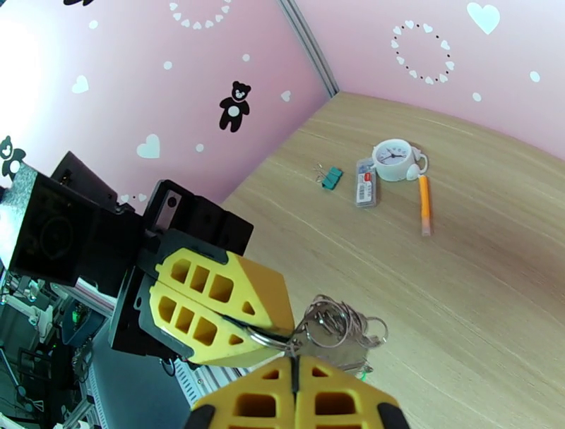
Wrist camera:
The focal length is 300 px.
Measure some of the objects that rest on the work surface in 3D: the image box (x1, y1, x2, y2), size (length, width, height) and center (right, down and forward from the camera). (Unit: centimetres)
- white alarm clock: [372, 138, 428, 181], [10.9, 8.6, 4.1], [24.2, -11.1, 56.9] cm

